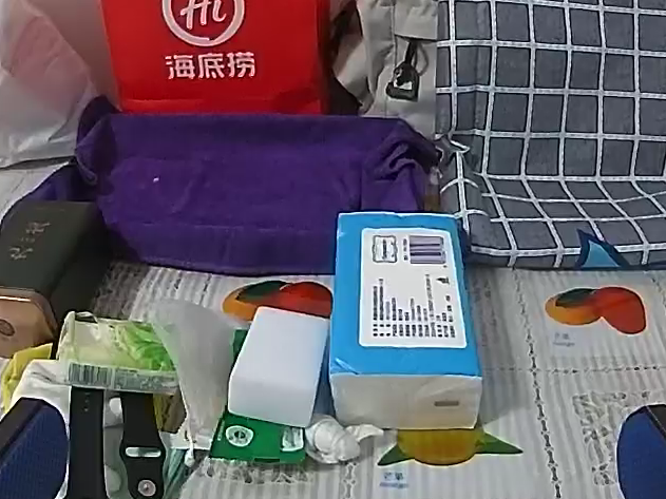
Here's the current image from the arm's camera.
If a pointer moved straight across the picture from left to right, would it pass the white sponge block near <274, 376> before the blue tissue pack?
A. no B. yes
B
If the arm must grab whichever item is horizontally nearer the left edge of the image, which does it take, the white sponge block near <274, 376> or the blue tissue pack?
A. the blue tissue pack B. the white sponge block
B
